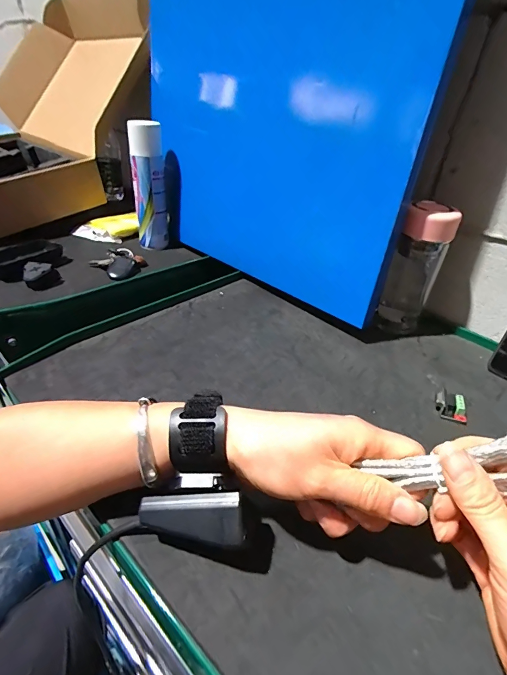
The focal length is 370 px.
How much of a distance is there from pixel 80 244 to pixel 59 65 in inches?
21.57

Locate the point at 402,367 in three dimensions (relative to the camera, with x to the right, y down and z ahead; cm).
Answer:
(17.4, 3.5, 43.1)

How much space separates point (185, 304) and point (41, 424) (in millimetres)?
293

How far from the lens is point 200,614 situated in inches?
8.55

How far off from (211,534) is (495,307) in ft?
1.445

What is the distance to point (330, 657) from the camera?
0.205m

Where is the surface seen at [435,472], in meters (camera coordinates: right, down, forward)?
(0.104, 0.077, 0.211)

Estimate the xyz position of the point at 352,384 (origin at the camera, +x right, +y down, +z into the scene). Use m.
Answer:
(0.108, 0.052, 0.405)

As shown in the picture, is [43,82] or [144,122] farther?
[43,82]

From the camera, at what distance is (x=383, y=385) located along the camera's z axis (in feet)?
1.340

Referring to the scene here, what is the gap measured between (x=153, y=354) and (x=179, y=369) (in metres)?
0.040

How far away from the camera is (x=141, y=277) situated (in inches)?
22.35

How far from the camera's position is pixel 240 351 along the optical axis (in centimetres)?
43.5

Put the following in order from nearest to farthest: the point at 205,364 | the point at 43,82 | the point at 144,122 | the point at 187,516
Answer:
the point at 187,516 → the point at 205,364 → the point at 144,122 → the point at 43,82

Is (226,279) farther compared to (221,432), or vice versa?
(226,279)

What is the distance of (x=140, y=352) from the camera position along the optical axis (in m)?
0.417

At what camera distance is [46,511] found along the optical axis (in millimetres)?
244

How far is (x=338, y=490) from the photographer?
0.210 metres

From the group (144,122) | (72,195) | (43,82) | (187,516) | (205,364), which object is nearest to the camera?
(187,516)

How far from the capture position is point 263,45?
79.9cm

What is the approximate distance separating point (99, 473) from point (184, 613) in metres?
0.096

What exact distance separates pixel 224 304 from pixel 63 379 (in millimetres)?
234

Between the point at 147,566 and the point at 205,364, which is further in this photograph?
the point at 205,364
